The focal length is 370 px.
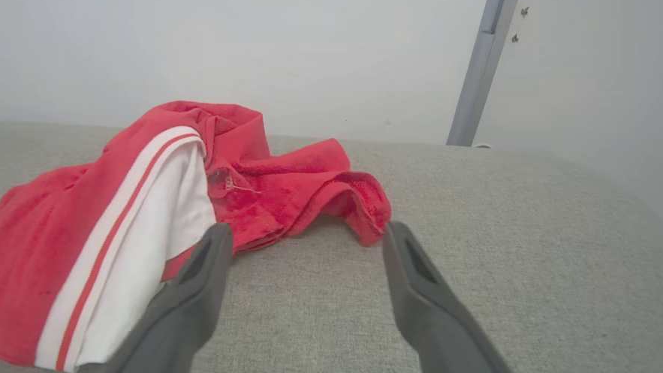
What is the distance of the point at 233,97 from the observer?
1.713 ft

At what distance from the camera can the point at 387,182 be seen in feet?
1.06

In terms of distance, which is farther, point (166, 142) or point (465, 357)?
point (166, 142)

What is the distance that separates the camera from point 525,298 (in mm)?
237

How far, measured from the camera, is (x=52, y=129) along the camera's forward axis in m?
0.38

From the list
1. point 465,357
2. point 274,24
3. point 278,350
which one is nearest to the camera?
point 465,357

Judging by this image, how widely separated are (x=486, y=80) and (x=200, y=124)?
453mm

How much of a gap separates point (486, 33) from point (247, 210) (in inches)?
17.62

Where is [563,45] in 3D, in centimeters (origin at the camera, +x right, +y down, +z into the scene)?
(33.2, -20.2, 54.0)

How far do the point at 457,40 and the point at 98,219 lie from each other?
19.50 inches

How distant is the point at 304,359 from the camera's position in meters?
0.19

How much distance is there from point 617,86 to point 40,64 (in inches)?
33.70

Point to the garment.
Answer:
[149,228]

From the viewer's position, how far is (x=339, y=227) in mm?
270

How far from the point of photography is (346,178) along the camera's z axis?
23.8 cm

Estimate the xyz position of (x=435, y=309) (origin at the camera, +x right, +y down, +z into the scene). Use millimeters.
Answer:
(21, 25, 78)

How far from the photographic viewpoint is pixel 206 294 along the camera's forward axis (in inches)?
3.09

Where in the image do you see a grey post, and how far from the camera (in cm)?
(494, 19), 50.7 cm

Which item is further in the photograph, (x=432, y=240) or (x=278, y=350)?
(x=432, y=240)
